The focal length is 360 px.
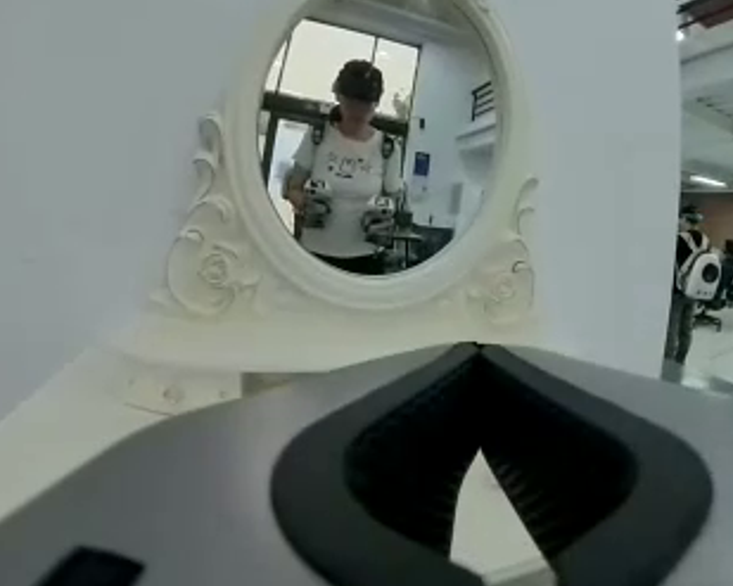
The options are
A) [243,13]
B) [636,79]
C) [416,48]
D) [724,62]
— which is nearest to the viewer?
[243,13]

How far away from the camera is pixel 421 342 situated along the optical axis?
680mm

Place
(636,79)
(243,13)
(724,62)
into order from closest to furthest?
(243,13)
(636,79)
(724,62)

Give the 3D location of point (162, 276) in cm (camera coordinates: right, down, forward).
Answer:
(-33.1, -1.1, 59.6)

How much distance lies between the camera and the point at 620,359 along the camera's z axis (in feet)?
2.70

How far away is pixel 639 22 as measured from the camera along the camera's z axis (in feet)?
1.99

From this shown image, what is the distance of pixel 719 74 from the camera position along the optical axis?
1.69 metres

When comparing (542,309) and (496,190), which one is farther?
(542,309)

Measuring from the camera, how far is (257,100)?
545 mm

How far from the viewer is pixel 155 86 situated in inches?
20.60

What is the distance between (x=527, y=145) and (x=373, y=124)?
0.31 m

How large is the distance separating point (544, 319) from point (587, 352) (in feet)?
0.59

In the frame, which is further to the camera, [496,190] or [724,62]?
[724,62]

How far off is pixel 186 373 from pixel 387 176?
44.6 cm

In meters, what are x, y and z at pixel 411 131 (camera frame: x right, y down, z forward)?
(0.074, -0.298, 0.627)

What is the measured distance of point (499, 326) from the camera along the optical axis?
697 mm

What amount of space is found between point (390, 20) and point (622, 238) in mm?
754

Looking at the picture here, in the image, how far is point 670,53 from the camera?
65.6 cm

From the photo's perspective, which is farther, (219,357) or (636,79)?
(636,79)

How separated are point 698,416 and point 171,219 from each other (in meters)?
0.66

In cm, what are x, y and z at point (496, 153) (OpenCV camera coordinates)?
(25.0, -26.9, 63.3)

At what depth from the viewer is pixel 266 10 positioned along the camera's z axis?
495 millimetres

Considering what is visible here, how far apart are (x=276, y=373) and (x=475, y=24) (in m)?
0.73
